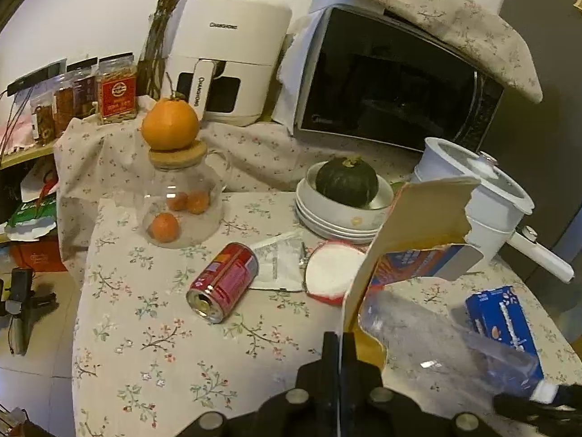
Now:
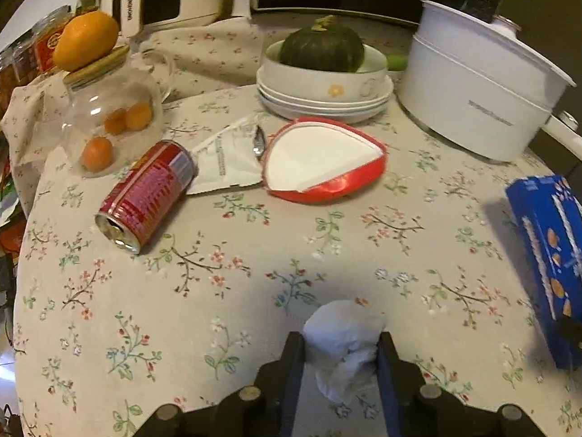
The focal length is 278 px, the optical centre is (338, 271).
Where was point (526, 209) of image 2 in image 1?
[478, 314]
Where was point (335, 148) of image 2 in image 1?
[351, 265]
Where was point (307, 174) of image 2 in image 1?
[334, 284]
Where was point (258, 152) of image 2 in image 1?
[301, 264]
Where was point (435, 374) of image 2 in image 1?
hidden
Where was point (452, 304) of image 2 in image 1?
[424, 375]
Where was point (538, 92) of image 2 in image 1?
[502, 220]
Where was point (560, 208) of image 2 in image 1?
[505, 311]
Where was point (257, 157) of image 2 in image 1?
[300, 268]
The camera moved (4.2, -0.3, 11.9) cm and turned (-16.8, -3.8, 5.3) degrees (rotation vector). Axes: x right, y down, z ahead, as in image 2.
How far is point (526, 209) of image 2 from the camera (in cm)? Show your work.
In image 1: (478, 314)
Lens distortion: too large to triangulate
Depth by eye ≈ 19.3 cm
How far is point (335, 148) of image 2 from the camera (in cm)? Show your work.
In image 1: (351, 265)
Lens distortion: too large to triangulate
Depth by eye ≈ 26.2 cm
